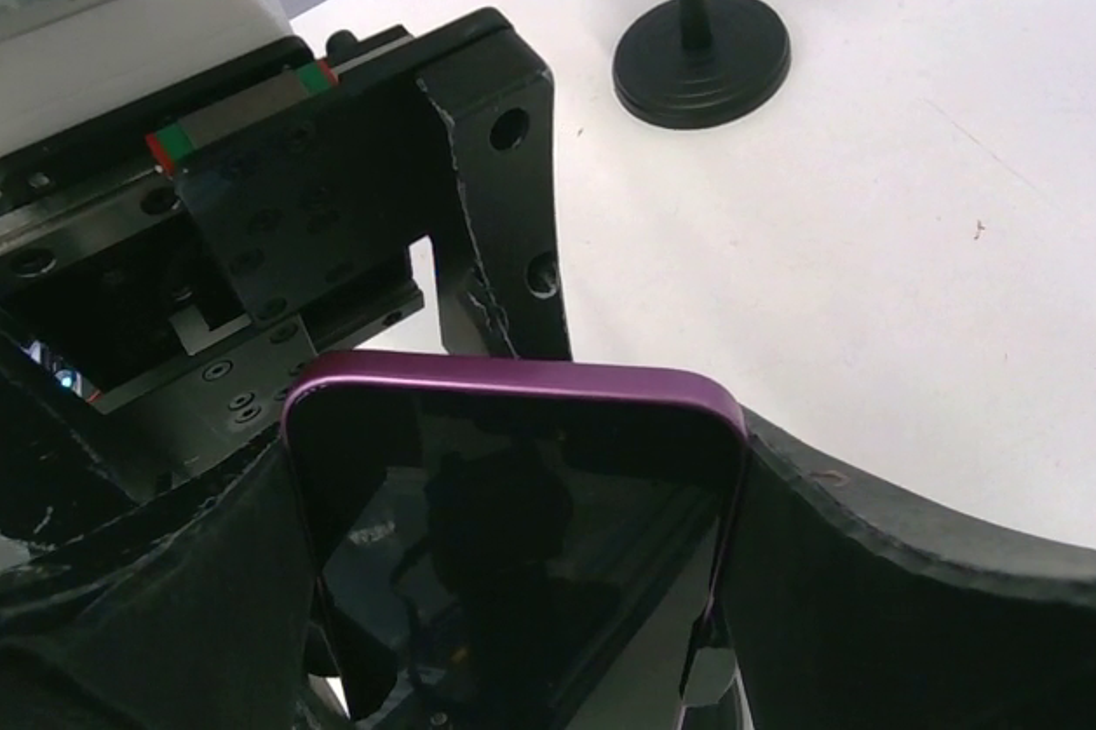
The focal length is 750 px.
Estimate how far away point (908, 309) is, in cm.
36.3
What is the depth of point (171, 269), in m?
0.134
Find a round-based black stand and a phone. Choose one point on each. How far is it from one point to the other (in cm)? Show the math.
Round-based black stand: at (683, 86), depth ~ 46.6 cm
Phone: at (520, 485), depth ~ 11.0 cm
Gap across the image ~ 19.7 cm
Depth gap = 46.6 - 11.0 = 35.6 cm
Total distance = sqrt(gap across the image**2 + depth gap**2) = sqrt(19.7**2 + 35.6**2) = 40.7 cm
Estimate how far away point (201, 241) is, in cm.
13.3
